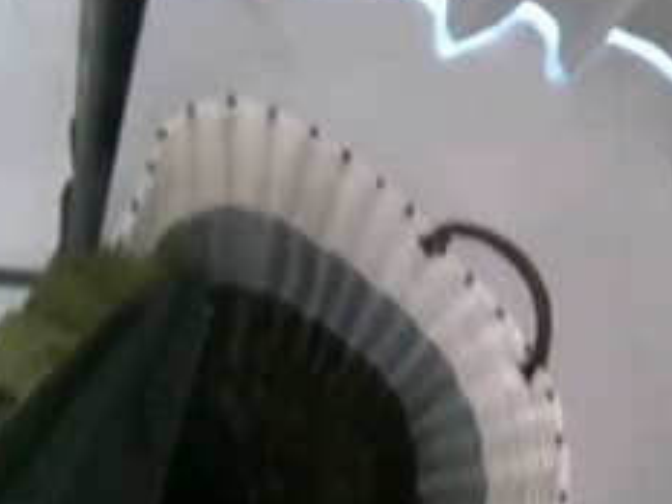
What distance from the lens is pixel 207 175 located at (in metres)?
0.850

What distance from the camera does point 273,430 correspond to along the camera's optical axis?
1.129 metres

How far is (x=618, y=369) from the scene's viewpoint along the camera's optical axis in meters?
1.313

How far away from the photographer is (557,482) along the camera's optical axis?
0.729 metres

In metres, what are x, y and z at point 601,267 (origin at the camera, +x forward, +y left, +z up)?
(1.370, -0.398, -0.023)

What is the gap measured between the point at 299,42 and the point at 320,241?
0.538 metres

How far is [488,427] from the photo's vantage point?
0.841m

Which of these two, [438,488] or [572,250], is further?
[572,250]

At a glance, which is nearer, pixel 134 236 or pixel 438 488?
pixel 134 236

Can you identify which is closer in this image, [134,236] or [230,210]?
[134,236]

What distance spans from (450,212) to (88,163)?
760 millimetres

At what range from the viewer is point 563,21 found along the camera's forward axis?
1422mm

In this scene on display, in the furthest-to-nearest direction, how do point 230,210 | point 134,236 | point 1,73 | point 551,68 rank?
point 551,68 → point 1,73 → point 230,210 → point 134,236

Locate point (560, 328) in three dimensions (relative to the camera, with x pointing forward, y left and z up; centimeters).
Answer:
(131.6, -32.3, -11.0)

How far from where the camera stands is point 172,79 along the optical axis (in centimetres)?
127.7

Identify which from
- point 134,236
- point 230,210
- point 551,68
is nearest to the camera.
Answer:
point 134,236

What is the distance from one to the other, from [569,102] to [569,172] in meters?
0.123

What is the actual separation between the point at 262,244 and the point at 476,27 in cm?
62.9

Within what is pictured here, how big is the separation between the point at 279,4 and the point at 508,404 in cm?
77.5

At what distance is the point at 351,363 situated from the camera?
1038 mm

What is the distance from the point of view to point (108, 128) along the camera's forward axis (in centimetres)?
61.0

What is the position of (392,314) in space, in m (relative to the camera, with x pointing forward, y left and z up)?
(0.909, -0.056, -0.061)

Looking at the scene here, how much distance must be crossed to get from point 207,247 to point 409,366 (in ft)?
0.765
